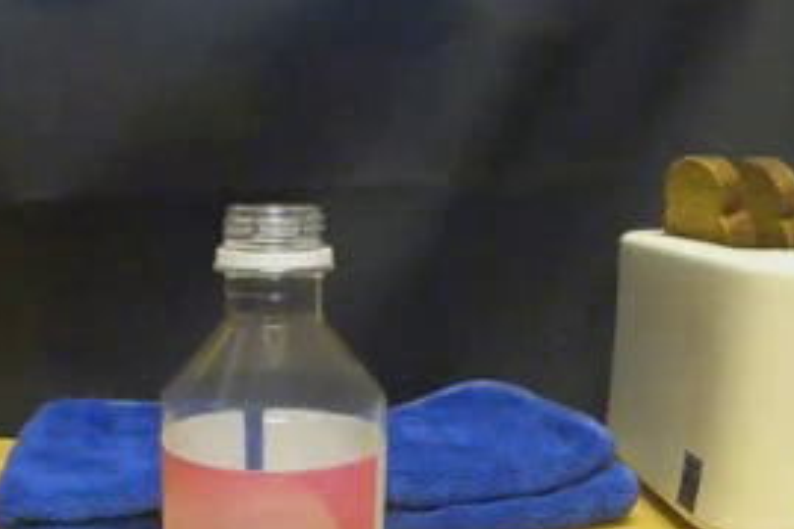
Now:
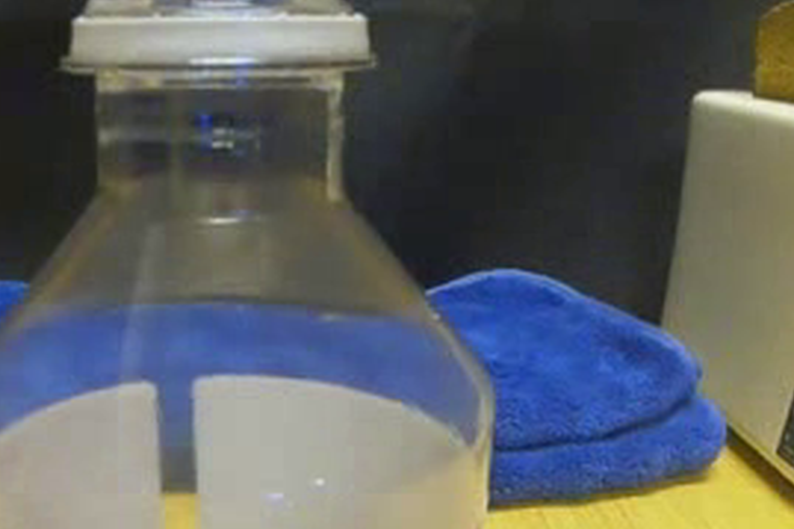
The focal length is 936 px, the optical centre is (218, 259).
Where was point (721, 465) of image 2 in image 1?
[637, 510]
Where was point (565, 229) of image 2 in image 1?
[528, 345]
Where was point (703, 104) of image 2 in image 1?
[626, 242]
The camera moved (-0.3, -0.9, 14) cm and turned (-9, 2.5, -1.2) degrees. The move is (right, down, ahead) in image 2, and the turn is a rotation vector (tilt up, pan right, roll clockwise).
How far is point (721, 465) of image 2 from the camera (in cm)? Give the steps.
Same point in image 1: (637, 510)
Lens distortion: too large to triangulate
Depth by eye ≈ 34.3 cm
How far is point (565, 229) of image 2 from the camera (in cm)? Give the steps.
Same point in image 1: (528, 345)
Lens distortion: too large to triangulate
Depth by eye ≈ 48.4 cm
